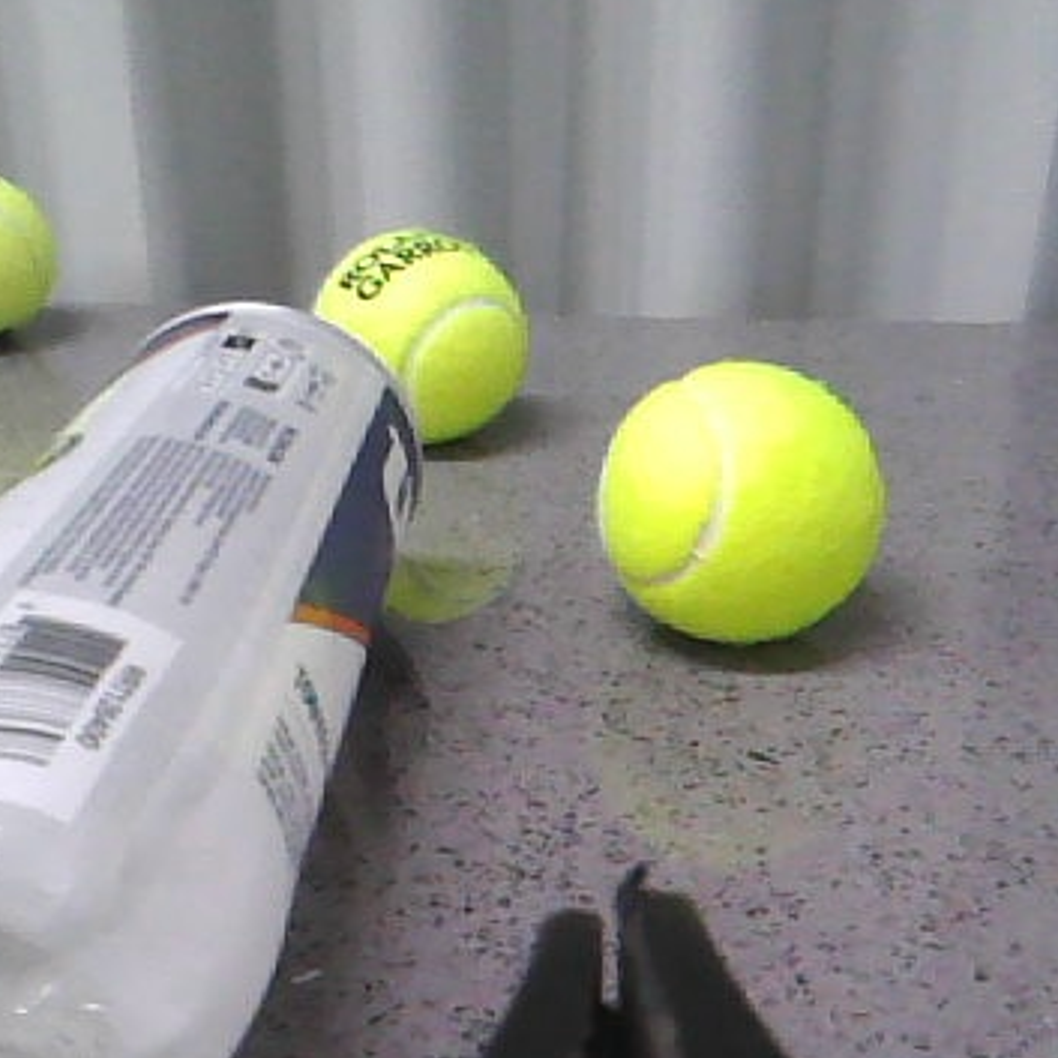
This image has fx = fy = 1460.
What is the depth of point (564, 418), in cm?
49.3
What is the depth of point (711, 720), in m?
0.307
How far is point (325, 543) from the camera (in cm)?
23.3
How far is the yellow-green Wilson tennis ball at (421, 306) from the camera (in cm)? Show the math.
Real size ~ 6.2 cm
Edge pixels: (366, 241), (503, 404)
Size in pixels = sqrt((503 - 366)**2 + (404 - 241)**2) = 213 px
Distance from the camera = focal length * real size / size in pixels = 1460 * 6.2 / 213 = 42.5 cm
